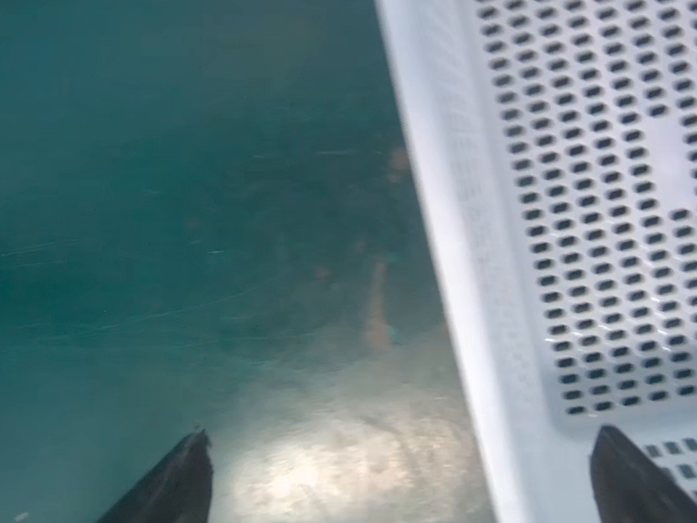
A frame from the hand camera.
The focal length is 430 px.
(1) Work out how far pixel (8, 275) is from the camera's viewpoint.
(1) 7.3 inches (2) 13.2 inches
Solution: 2
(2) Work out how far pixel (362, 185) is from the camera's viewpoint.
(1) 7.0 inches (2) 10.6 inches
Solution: 2
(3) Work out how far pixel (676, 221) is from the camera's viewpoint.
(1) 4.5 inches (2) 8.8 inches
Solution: 2
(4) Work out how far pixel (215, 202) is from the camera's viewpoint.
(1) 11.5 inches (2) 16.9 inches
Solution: 1
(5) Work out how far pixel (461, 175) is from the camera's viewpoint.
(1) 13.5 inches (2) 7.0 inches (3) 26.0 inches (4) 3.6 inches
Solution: 2
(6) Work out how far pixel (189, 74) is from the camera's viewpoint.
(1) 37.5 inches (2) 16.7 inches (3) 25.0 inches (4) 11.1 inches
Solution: 4
